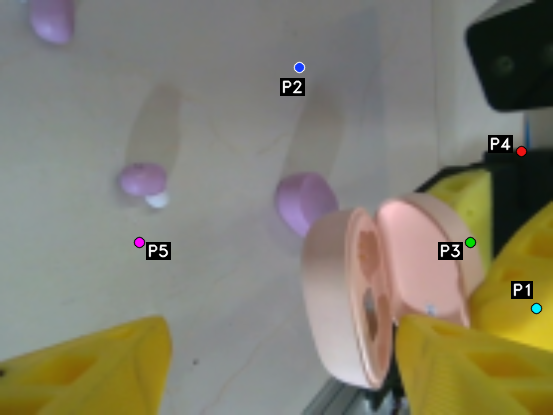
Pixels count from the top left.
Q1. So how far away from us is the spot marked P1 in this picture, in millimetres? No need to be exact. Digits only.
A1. 86

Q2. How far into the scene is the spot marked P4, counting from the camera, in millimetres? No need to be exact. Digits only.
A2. 146

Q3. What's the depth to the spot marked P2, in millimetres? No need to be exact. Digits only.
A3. 271

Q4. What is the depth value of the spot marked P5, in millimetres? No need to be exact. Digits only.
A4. 168

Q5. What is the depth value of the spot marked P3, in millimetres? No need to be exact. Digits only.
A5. 92

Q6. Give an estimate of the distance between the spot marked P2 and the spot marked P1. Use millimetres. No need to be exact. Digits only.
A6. 235

